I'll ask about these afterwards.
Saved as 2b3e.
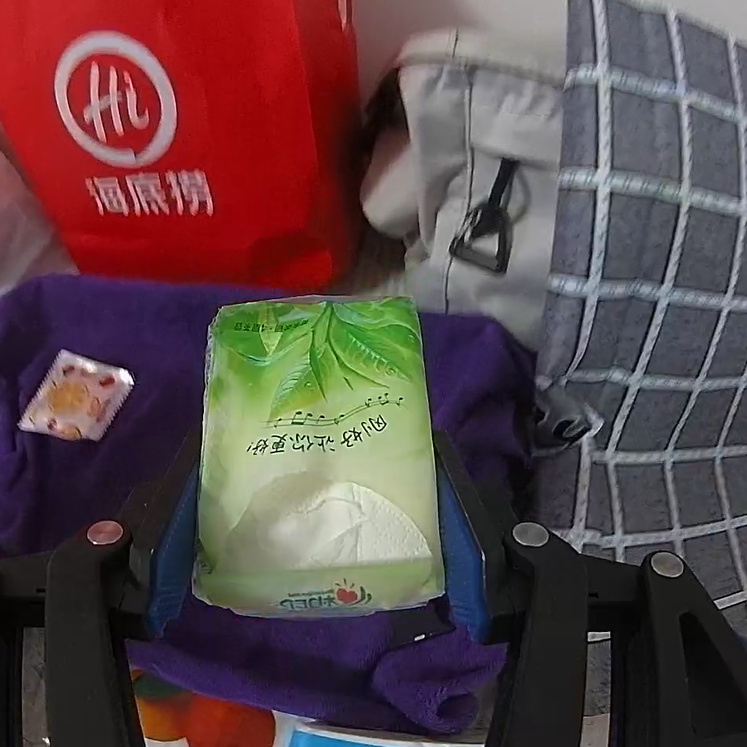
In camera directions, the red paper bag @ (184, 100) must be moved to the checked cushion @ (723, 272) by 0.25 m to the right, 0.09 m down and 0.07 m back.
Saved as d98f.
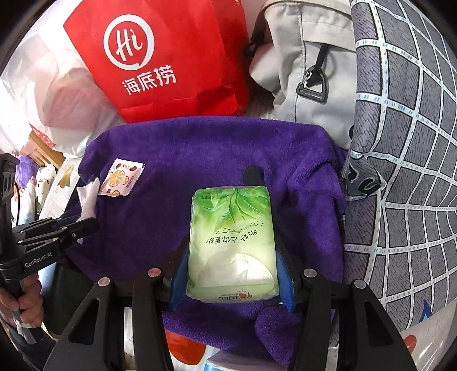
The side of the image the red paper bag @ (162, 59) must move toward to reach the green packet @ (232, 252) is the right.
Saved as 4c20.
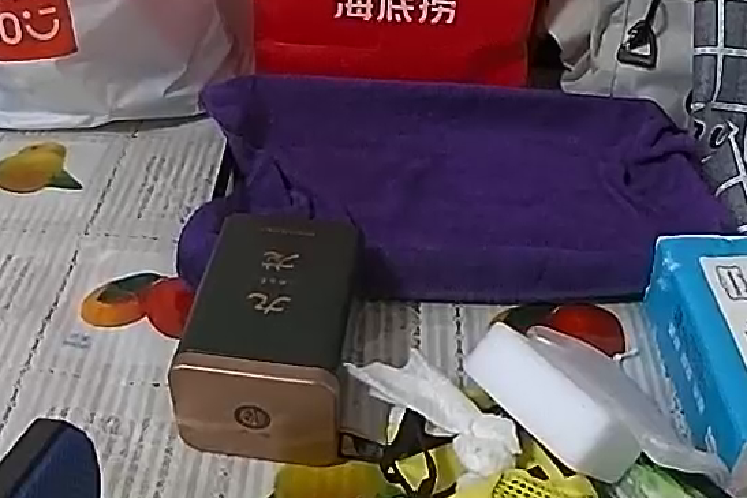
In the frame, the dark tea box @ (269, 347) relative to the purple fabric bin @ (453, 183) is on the left.
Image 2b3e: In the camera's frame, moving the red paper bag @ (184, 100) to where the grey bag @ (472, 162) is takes 0.15 m to the right, 0.03 m down and 0.01 m forward.
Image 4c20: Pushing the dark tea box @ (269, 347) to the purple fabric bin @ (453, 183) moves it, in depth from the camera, farther
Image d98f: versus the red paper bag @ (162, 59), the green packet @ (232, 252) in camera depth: closer
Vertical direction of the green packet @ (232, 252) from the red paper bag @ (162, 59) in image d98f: down
